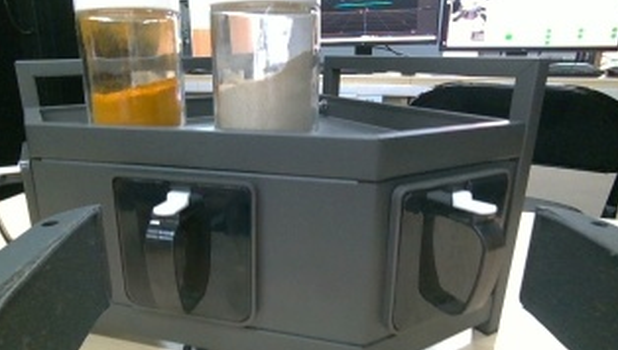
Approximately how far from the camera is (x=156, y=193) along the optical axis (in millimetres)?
193

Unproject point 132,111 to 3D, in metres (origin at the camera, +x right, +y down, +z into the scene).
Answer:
(-0.091, -0.033, 0.216)

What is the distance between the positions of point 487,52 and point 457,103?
0.932 m

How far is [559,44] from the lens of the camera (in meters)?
1.665

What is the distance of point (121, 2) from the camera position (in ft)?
0.675

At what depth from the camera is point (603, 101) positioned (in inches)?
31.35

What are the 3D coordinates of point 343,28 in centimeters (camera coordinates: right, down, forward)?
(14.3, -62.9, 188.7)

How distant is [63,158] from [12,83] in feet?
5.176

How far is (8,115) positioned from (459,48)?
1.715 metres

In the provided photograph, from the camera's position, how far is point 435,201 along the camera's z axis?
0.578 ft

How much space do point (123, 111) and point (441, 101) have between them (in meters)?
0.864

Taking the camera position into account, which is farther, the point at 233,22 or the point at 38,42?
the point at 38,42

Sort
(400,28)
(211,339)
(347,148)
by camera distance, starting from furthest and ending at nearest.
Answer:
(400,28) → (211,339) → (347,148)

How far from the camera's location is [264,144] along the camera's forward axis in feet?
0.575

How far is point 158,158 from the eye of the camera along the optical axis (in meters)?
0.191

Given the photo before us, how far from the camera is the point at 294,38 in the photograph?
213mm

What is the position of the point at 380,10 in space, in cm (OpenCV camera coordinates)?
(29.4, -68.4, 184.2)

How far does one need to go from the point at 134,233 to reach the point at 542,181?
3.376 feet

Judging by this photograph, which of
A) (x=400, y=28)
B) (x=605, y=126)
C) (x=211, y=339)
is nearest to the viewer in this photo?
(x=211, y=339)

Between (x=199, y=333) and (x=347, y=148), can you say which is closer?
(x=347, y=148)

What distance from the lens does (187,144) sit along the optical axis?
0.608ft

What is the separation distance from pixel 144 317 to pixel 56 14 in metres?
1.566
